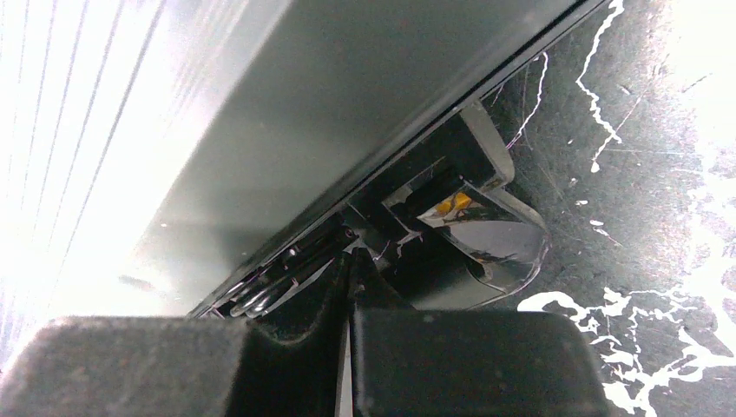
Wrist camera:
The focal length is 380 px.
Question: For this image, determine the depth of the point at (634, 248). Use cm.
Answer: 11.3

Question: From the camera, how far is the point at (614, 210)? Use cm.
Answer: 11.2

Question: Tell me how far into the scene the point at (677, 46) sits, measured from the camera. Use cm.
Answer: 9.2

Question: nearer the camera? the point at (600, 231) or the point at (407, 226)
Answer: point at (407, 226)

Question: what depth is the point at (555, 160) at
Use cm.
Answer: 11.4

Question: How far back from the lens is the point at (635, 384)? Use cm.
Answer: 12.8

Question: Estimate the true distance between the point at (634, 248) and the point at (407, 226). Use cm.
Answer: 7.4

